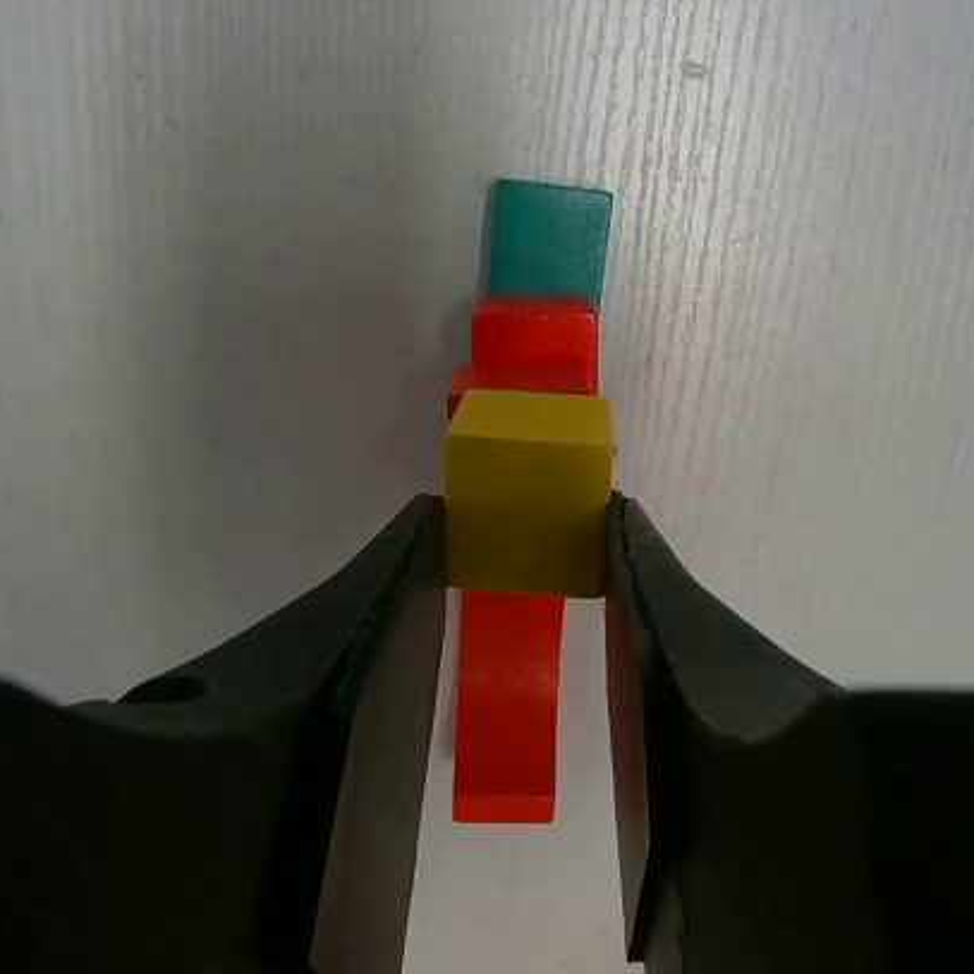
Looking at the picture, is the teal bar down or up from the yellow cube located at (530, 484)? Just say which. Up.
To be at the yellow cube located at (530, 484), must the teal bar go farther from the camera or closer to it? Closer.
